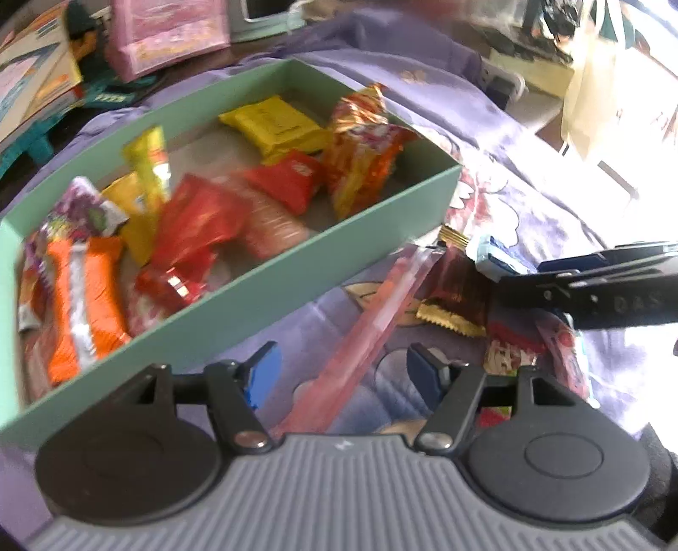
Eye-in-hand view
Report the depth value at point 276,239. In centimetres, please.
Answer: Around 18.7 cm.
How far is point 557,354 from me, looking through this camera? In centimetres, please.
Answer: Around 16.7 cm.
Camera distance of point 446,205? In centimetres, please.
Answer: Around 21.4 cm.
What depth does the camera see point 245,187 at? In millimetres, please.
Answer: Around 204 mm.
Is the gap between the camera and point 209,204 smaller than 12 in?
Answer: Yep.
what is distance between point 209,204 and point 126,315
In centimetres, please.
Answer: Around 9.8 cm.
